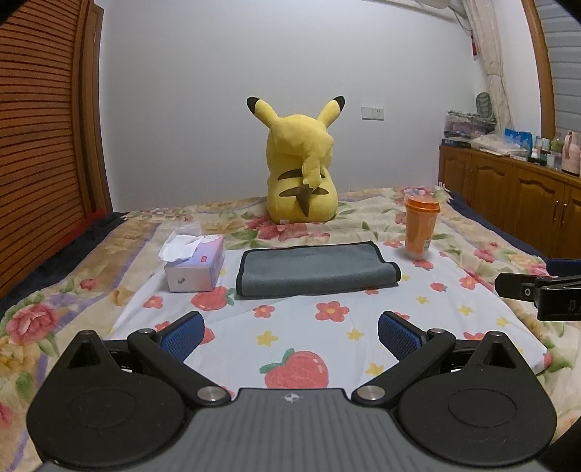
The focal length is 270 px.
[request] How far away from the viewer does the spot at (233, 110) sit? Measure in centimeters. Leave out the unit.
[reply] 159.3
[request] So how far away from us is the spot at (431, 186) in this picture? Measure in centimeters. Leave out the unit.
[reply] 195.4
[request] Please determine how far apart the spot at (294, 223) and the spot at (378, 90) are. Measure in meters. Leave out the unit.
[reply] 1.440
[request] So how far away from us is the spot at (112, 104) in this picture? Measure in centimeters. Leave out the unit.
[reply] 141.9
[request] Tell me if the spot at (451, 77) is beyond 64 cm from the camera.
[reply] Yes
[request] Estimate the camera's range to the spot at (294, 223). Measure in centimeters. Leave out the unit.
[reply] 86.4
